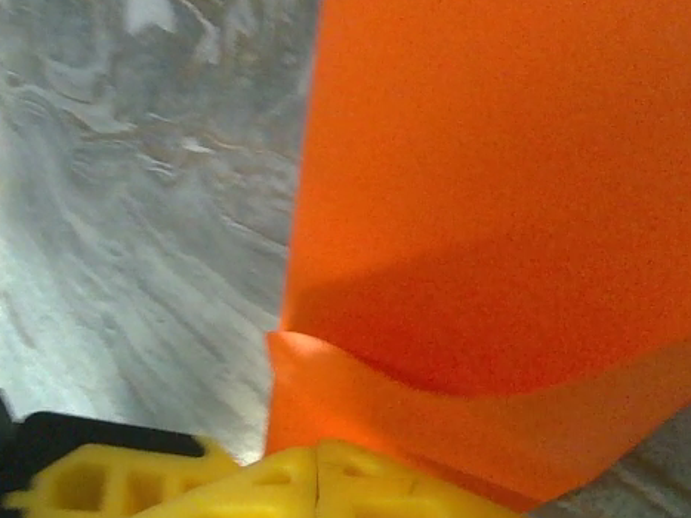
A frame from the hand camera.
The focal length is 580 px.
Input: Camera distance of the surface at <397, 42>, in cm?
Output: Roughly 9.0 cm from the viewpoint.
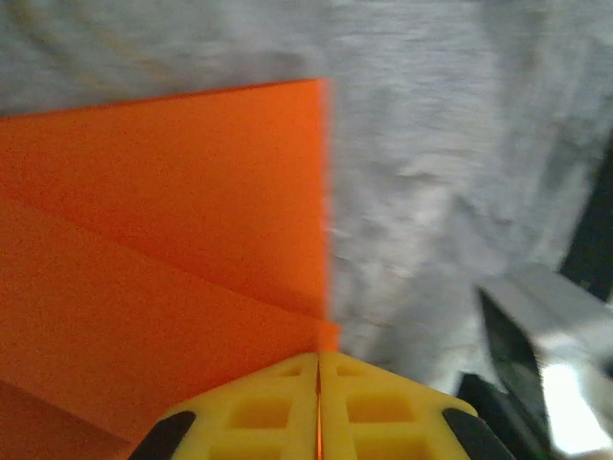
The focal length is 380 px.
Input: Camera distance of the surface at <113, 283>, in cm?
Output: Roughly 5.5 cm from the viewpoint.
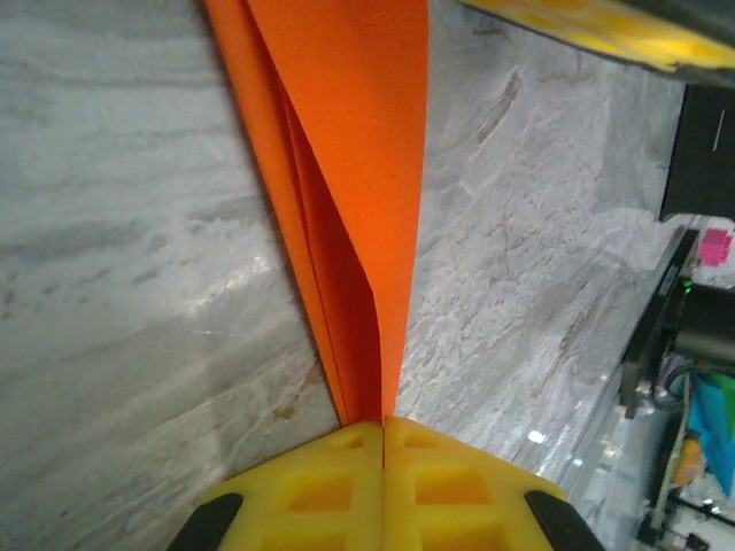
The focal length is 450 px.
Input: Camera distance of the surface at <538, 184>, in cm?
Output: Roughly 13.6 cm from the viewpoint.
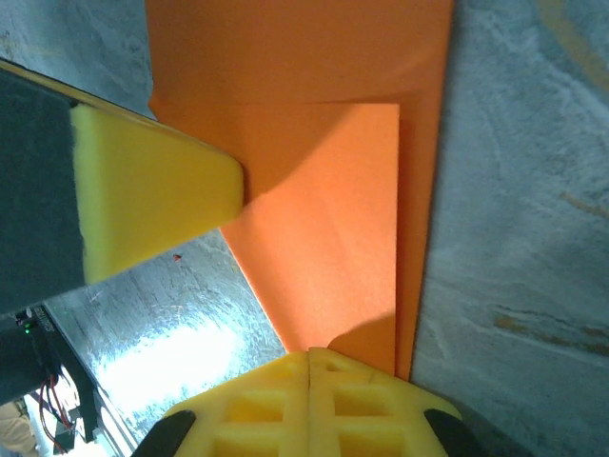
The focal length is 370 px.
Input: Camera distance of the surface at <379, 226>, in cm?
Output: Roughly 7.1 cm from the viewpoint.
